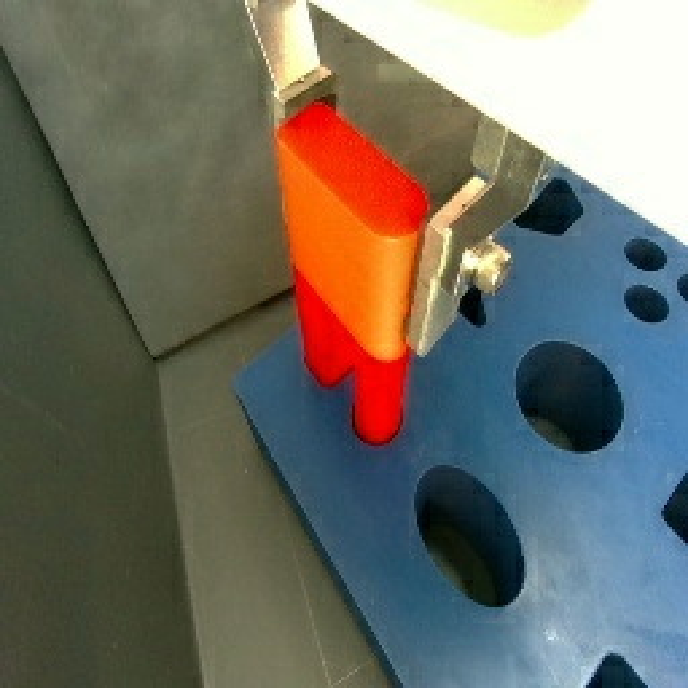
1. Estimate the distance from the camera to the point at column 213, row 417. [inches] Just the number.
10.0
2. What's the z-distance of the point at column 318, row 447 from the camera (inches)? Just the number.
7.1
3. Determine the distance from the point at column 326, row 159 to the point at column 474, row 116. [inches] Just the number.
9.2
4. Distance to the point at column 326, row 622 exceeds distance to the point at column 326, row 159 by how much (inches)? Just the number.
2.8
